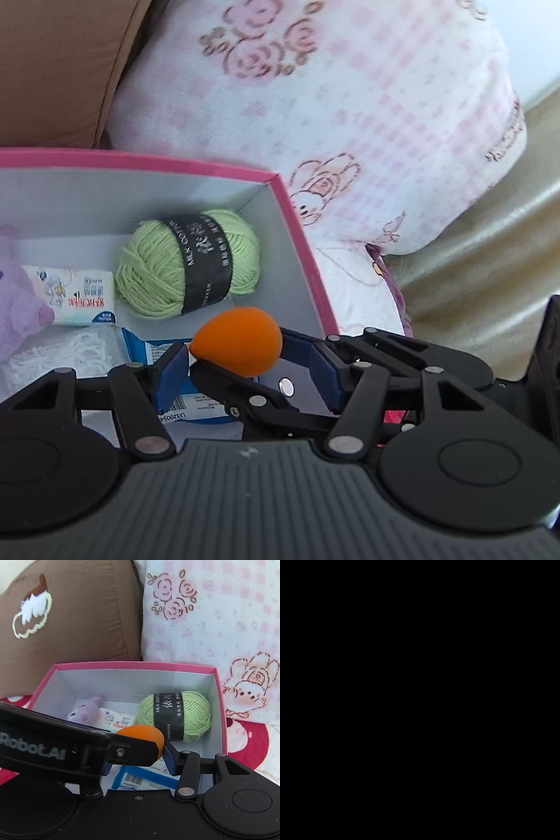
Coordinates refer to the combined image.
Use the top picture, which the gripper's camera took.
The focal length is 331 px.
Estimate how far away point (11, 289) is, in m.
0.156
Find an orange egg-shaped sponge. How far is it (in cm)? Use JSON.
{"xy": [237, 340], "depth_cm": 16.4}
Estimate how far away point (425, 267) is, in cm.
74.9
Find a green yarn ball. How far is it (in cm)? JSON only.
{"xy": [191, 270], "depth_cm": 22.7}
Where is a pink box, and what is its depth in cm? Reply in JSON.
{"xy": [301, 247], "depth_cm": 25.4}
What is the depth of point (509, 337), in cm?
55.7
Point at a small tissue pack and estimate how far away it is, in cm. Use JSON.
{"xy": [76, 296], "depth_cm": 21.7}
